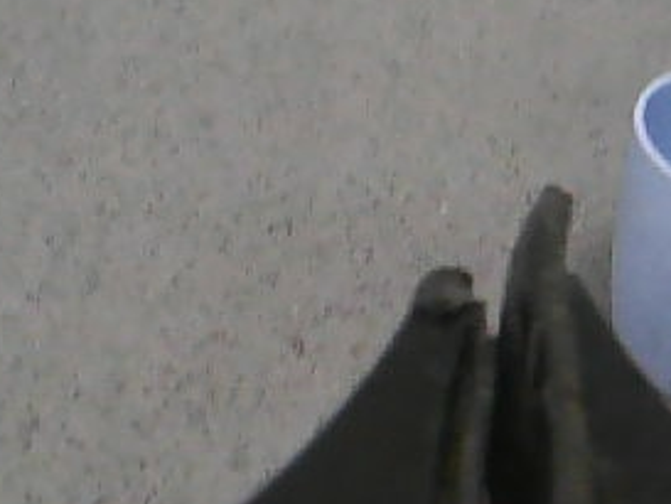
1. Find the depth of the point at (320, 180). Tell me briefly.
Roughly 51.0 centimetres from the viewpoint.
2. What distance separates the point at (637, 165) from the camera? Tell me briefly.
Maybe 37.4 centimetres.
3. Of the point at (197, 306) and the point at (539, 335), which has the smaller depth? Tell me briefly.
Should be the point at (539, 335).
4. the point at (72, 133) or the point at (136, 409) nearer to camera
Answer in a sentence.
The point at (136, 409) is nearer the lens.
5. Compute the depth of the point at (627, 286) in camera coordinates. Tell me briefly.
40.9 centimetres, roughly.
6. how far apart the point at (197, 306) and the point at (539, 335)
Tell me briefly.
Around 35.9 centimetres, point to point.
